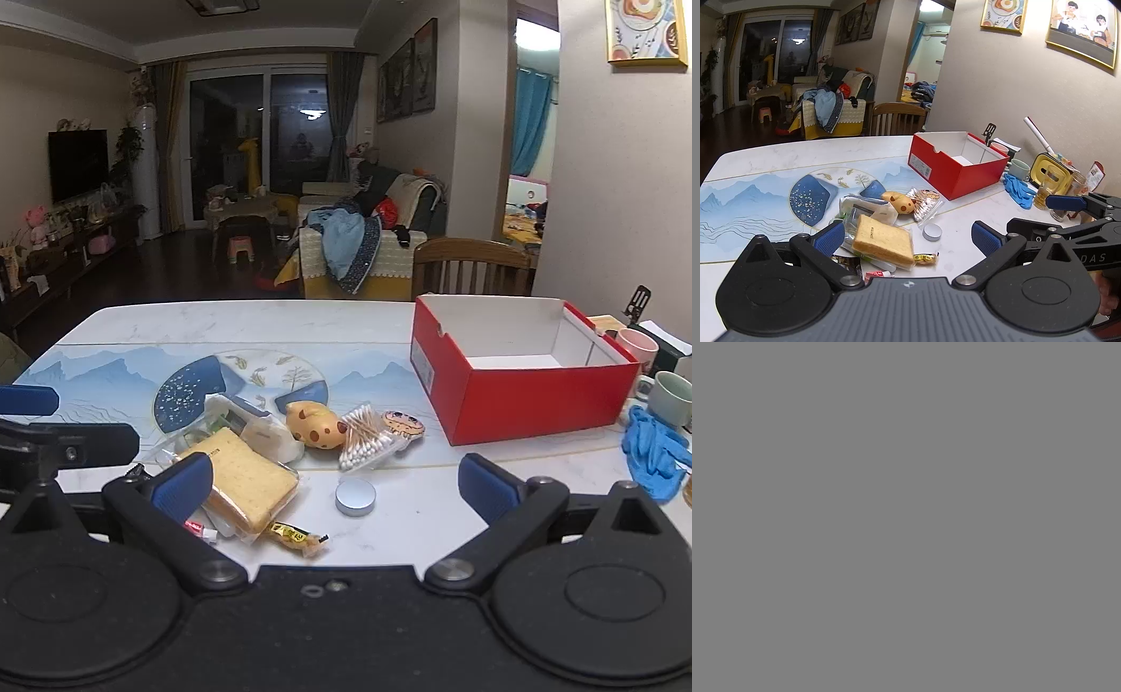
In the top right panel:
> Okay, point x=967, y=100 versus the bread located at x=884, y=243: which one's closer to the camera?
Looks like the bread located at x=884, y=243.
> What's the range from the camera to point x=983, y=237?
The depth is 0.117 metres.
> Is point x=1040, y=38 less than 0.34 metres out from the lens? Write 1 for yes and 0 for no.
0
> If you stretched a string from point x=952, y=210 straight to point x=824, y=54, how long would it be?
Somewhere around 4.906 metres.
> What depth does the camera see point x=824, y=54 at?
Roughly 3.753 metres.
